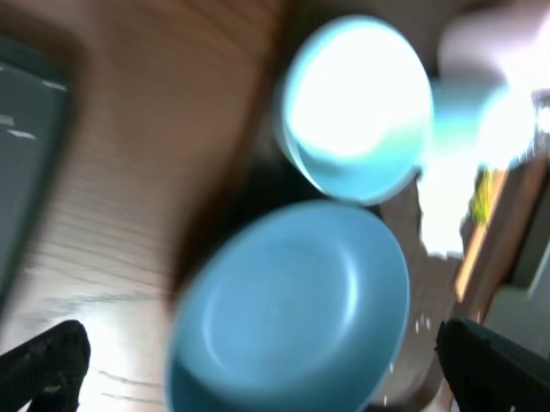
1. How much space is there between your fingertips and the light-blue bowl at pixel <291, 319> in cm?
23.0
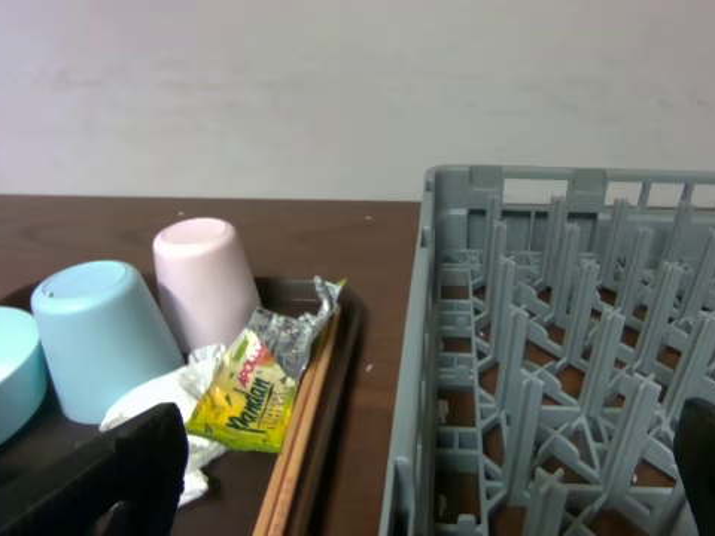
2. How much space is there between your fingertips and the light-blue cup at pixel <109, 344> in cm?
26.8
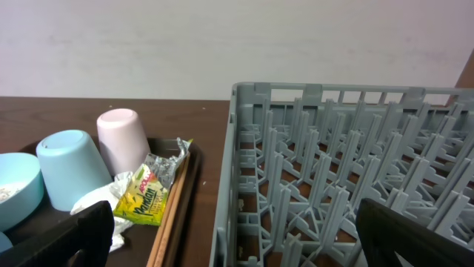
3. How much space is there between your fingertips and the small light-blue bowl at pixel <20, 170> in cm?
38.6
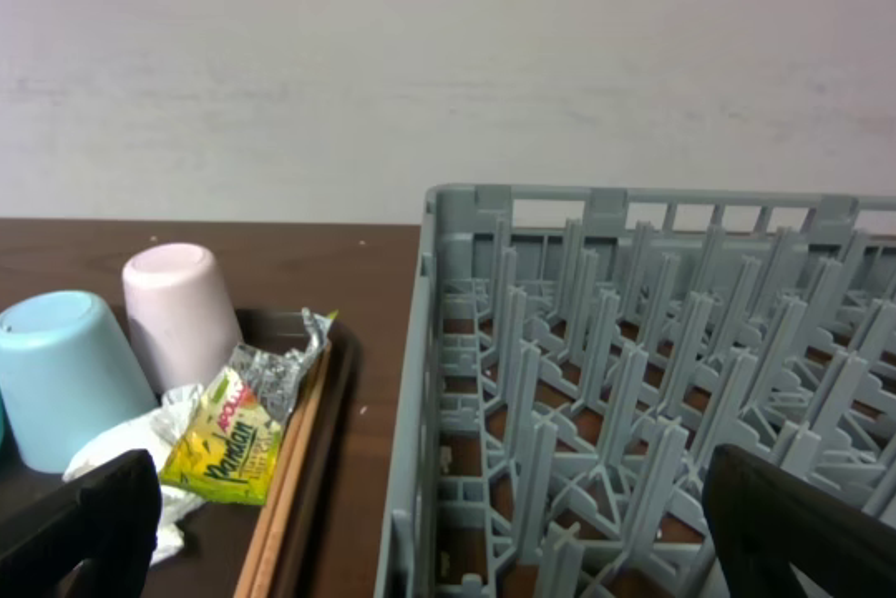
4. How much space is there between your fingertips and the light-blue cup at pixel <73, 384> in cm?
26.8
